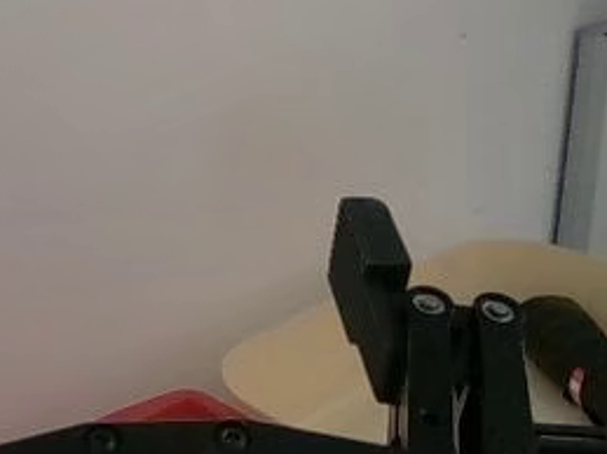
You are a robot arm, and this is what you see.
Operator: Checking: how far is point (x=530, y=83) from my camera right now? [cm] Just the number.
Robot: 94.5
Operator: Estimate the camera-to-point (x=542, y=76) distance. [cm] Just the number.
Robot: 96.0
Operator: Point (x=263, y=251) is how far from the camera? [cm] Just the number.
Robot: 66.0
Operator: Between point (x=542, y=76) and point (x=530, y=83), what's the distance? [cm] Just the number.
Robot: 2.3
